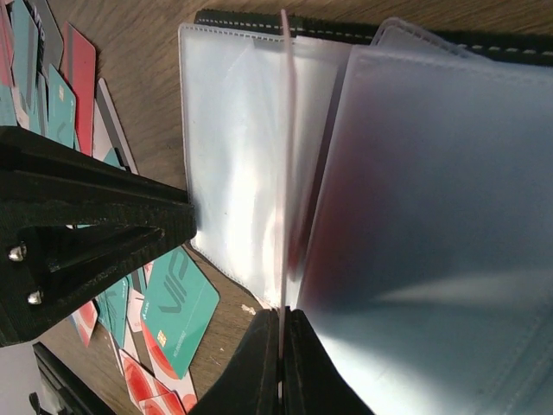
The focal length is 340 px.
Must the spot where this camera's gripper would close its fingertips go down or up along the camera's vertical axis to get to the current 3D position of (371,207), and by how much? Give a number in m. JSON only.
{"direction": "up", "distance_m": 0.035}

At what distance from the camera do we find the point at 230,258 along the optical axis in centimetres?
14.2

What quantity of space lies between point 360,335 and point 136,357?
0.227 meters

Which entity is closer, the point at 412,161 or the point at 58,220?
the point at 412,161

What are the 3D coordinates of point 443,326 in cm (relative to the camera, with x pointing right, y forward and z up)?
(4.1, 8.1, -2.9)

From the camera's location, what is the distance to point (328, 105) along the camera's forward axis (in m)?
0.088

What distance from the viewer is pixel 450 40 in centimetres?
7.7

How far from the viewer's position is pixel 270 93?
10.1 centimetres

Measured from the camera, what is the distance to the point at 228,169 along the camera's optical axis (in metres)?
0.125

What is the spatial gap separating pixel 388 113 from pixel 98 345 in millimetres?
361

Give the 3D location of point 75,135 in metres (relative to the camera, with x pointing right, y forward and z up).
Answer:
(-0.149, 0.250, 0.054)

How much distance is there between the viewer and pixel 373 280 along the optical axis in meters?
0.092

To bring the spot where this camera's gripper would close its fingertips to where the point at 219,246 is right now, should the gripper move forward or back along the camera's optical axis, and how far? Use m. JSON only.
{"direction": "forward", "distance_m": 0.052}

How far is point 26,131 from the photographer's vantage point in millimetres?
131

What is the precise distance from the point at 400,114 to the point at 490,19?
0.088 feet

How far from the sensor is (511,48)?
0.070 metres

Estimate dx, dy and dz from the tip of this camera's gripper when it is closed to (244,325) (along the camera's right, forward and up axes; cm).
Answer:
(-1.6, 6.1, -2.0)

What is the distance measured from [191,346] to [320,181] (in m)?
0.143

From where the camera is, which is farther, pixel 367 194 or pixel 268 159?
pixel 268 159

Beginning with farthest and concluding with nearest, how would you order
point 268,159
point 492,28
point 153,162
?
point 153,162 → point 268,159 → point 492,28

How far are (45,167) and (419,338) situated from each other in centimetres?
13.9

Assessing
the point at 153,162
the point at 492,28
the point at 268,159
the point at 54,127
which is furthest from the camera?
the point at 54,127

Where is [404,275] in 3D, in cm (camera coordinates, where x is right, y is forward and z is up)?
(3.3, 8.5, -1.7)

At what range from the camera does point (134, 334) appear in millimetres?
257

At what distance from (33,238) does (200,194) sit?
0.063 metres

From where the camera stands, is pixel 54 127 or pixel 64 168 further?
pixel 54 127

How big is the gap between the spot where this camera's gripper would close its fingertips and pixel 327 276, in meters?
0.021
